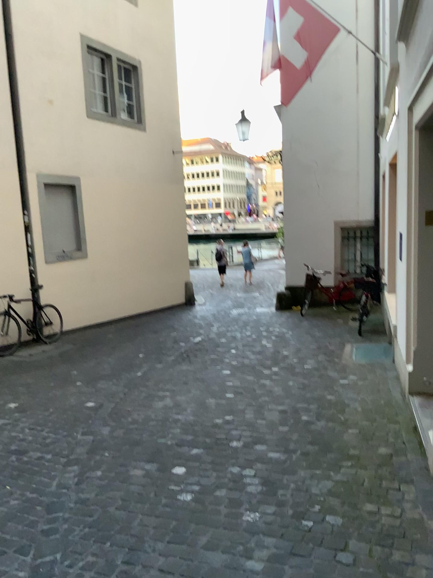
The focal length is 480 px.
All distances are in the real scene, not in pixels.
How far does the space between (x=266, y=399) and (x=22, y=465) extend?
82.2 inches

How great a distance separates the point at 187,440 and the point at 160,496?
81 cm

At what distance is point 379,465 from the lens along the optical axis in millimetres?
2965

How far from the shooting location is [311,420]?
3.80m

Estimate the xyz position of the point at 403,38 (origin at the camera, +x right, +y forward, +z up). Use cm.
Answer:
(143, 363, 185)

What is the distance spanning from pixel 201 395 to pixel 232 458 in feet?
4.75

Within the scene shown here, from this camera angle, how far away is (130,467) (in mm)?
3143

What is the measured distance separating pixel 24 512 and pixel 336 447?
199 cm

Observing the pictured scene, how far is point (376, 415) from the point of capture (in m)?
3.81

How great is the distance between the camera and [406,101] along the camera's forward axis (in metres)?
3.90

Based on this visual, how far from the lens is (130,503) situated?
8.83 ft

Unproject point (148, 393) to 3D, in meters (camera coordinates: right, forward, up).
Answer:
(-0.66, 4.75, -1.09)

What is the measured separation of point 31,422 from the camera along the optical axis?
4.13 metres

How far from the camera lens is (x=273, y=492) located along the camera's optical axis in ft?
8.81

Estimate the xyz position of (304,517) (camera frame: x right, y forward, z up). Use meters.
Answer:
(0.45, 2.42, -1.18)

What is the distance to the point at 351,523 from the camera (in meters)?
2.34
